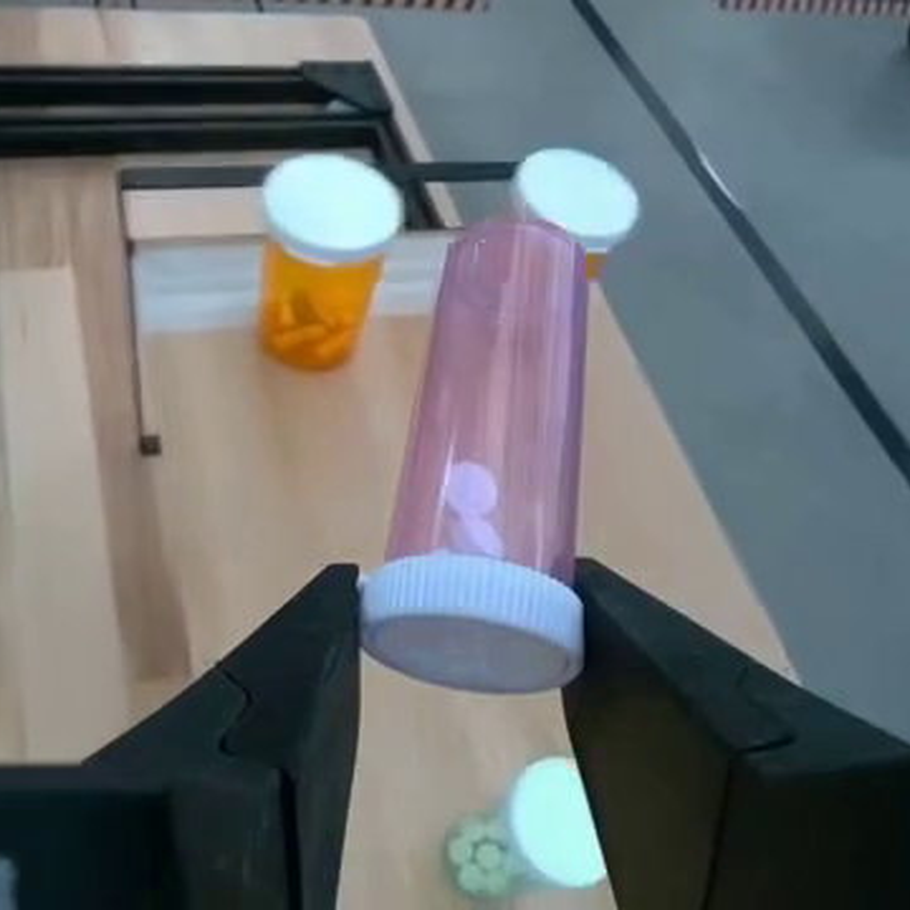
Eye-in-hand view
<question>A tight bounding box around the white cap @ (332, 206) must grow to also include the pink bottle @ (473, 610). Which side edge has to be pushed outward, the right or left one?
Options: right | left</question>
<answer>right</answer>
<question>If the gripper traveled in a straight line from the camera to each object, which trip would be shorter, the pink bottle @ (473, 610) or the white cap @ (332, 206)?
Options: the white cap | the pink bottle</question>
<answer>the pink bottle</answer>
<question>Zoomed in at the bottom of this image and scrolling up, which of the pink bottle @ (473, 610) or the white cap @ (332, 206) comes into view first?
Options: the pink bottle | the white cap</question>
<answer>the pink bottle</answer>
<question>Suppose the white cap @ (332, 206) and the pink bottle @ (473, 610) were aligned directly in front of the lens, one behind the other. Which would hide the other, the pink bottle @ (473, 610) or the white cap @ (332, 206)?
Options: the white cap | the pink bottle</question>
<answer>the pink bottle</answer>
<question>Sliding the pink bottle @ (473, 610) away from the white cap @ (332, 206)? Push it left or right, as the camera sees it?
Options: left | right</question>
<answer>right</answer>
